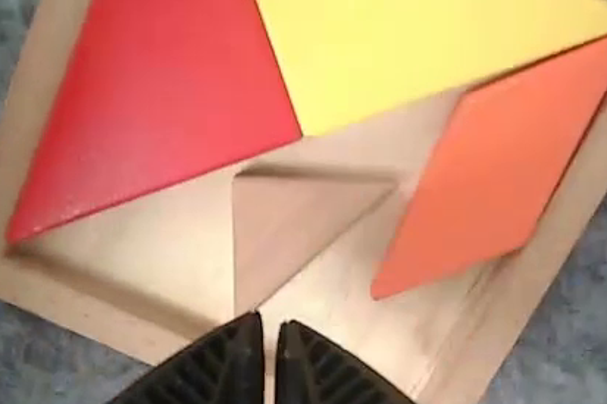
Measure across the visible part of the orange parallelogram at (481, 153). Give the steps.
Actual span ~ 2.7 cm
Edge pixels: (442, 132), (553, 192)
Span in the image = sqrt((553 - 442)**2 + (192 - 132)**2) = 126 px
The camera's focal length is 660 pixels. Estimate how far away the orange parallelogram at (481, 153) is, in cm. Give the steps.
Distance from the camera = focal length * actual span / span in the image = 660 * 2.7 / 126 = 14.1 cm
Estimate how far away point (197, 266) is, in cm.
15.2
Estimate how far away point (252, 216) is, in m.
0.145
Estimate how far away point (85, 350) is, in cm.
16.1
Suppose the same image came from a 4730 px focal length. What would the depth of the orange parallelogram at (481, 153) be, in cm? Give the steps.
Distance from the camera = focal length * actual span / span in the image = 4730 * 2.7 / 126 = 101.4 cm
